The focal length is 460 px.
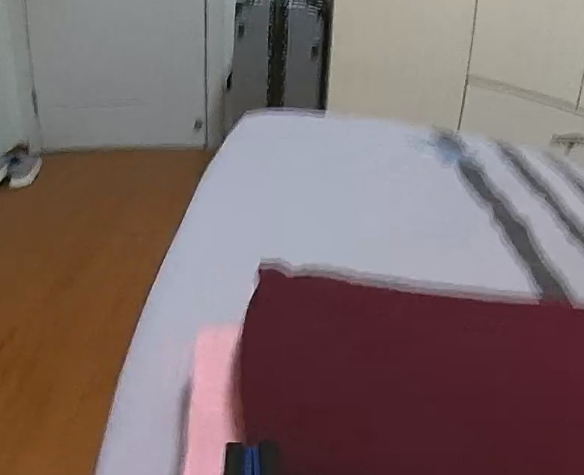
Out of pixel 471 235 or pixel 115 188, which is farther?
pixel 115 188

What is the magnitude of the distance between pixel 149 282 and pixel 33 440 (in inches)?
19.74

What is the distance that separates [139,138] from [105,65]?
1.156 ft

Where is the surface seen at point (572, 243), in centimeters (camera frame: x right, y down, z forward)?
(29.4, -0.8, 41.9)

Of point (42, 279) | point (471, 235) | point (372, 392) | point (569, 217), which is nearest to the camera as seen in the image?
point (372, 392)

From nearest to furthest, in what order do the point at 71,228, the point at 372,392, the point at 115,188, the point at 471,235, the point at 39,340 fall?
the point at 372,392 < the point at 471,235 < the point at 39,340 < the point at 71,228 < the point at 115,188

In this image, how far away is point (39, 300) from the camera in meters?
0.994

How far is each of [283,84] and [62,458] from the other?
3.711ft

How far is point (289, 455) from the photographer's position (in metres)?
0.122

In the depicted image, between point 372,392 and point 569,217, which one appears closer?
point 372,392

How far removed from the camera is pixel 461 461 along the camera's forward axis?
126mm

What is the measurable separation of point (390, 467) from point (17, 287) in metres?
1.171

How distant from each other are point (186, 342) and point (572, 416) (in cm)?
20.2

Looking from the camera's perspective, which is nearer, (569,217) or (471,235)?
(471,235)

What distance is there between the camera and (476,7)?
3.557 ft

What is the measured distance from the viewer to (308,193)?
0.435 m

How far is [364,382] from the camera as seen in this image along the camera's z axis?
0.488 ft

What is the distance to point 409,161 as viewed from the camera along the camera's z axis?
54.1 cm

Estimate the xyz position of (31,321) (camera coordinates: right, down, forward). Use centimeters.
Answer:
(-60.3, 17.3, 92.9)

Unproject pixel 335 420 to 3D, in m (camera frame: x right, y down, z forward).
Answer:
(0.014, 0.056, 0.134)

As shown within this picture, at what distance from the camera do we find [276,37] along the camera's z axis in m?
1.260

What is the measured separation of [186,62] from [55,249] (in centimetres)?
91.1

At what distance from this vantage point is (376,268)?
33.5 cm
